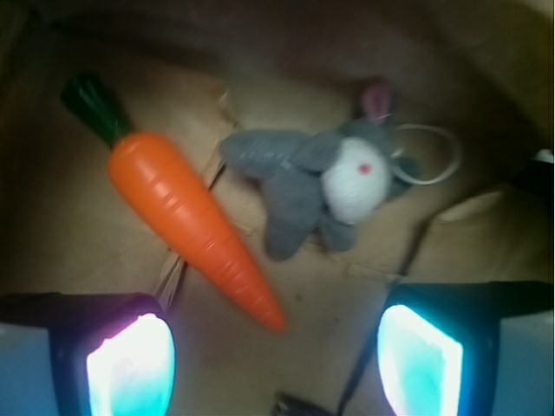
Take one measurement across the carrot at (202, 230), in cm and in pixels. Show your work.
Physical size ~ 12.6 cm
Edges: (69, 84), (285, 320)
Size in pixels = sqrt((285 - 69)**2 + (320 - 84)**2) = 320 px
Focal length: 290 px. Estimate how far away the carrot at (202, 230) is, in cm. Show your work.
Distance = focal length * physical size / size in pixels = 290 * 12.6 / 320 = 11.4 cm
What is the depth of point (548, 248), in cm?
12.7
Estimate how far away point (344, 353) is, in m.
0.141
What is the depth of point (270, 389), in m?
0.139
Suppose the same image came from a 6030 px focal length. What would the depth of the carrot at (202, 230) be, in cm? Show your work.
Distance = focal length * physical size / size in pixels = 6030 * 12.6 / 320 = 237.4 cm
